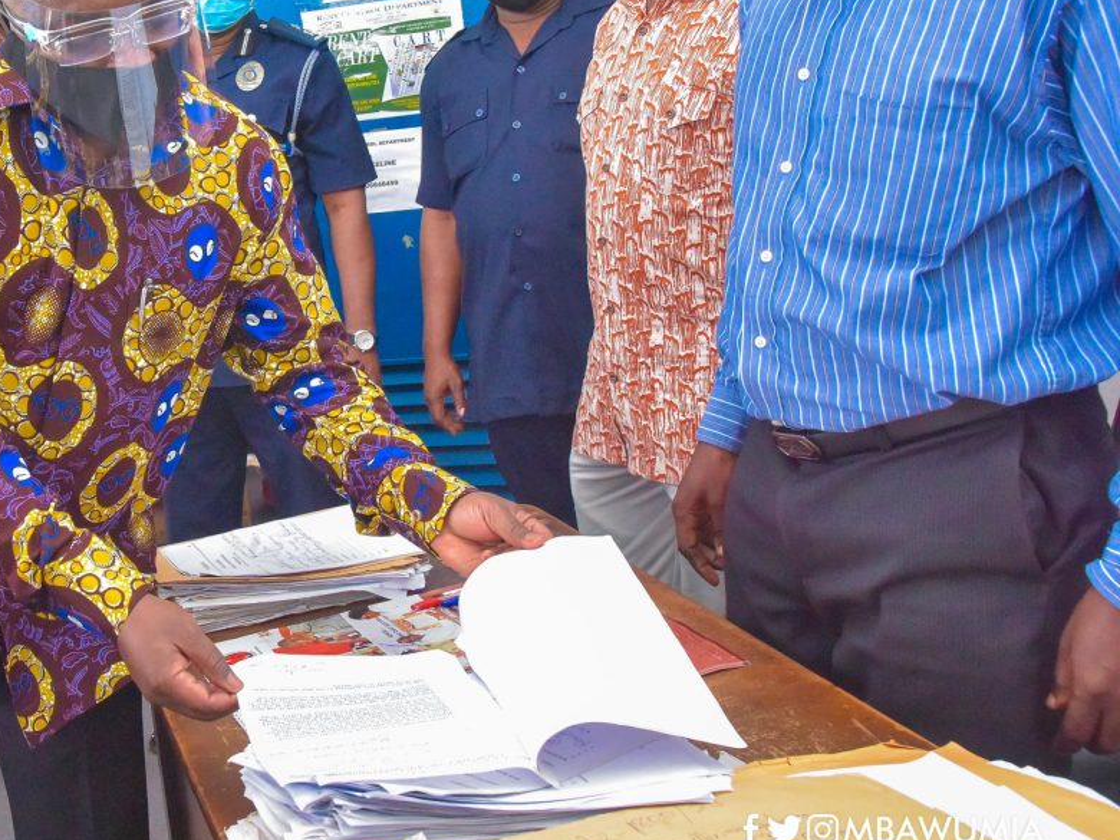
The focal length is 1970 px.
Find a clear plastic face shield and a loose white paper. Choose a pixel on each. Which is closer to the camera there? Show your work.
Clear plastic face shield: pixel (111, 82), depth ≈ 196.8 cm
Loose white paper: pixel (580, 648), depth ≈ 178.3 cm
Depths: 178.3 < 196.8
Closer: loose white paper
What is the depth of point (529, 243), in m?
3.090
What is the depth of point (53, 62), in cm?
195.5
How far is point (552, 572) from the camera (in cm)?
186.9
